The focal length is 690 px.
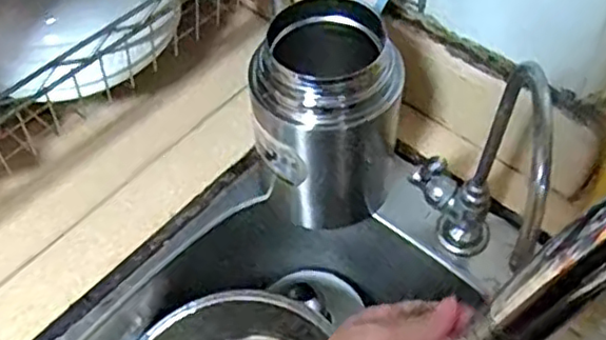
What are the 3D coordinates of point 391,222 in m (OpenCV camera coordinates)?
(0.075, 0.045, 0.590)

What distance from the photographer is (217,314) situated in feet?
1.954

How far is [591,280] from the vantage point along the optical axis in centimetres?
22.7

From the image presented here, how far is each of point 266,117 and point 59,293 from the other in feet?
0.702

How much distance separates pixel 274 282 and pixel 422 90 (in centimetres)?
22.9

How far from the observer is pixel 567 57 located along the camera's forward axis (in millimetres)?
510

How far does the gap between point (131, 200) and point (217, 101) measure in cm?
12.6

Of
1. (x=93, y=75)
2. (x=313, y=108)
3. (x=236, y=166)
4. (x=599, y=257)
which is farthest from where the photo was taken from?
(x=236, y=166)

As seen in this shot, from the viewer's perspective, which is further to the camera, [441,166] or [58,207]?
[58,207]

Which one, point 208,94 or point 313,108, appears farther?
point 208,94

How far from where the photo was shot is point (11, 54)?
22.79 inches

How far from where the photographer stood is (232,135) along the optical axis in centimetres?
62.2

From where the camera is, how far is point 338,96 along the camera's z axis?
47.7 cm

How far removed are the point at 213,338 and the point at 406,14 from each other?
323mm

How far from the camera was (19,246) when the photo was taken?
0.566 m

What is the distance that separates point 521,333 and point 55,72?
373 millimetres

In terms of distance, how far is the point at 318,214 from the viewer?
0.584 meters

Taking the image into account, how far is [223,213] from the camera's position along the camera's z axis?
586 millimetres

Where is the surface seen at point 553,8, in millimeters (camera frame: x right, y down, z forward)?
(178, -115, 496)

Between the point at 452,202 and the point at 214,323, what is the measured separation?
22.6 cm

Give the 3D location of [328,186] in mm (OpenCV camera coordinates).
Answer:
(20, 14, 563)

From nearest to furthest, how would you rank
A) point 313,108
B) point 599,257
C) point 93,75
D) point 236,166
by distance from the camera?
1. point 599,257
2. point 313,108
3. point 93,75
4. point 236,166

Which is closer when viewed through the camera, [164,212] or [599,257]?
[599,257]
